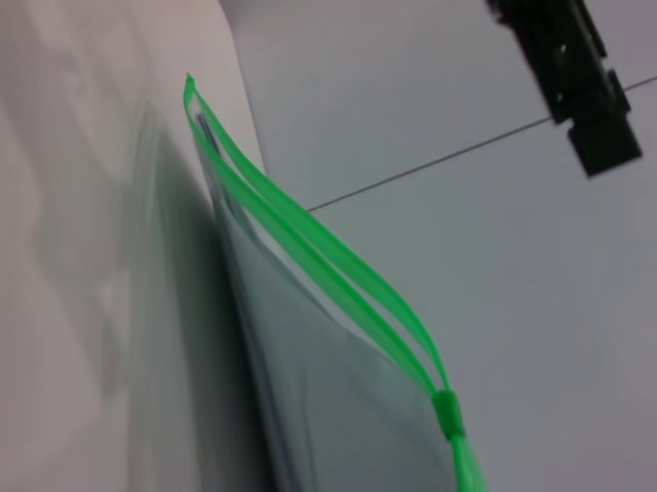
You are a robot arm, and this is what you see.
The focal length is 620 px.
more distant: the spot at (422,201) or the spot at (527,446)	spot at (422,201)
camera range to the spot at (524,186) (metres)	0.55
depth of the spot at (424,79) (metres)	0.61
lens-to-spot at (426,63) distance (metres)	0.62
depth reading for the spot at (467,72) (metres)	0.60
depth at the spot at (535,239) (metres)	0.53
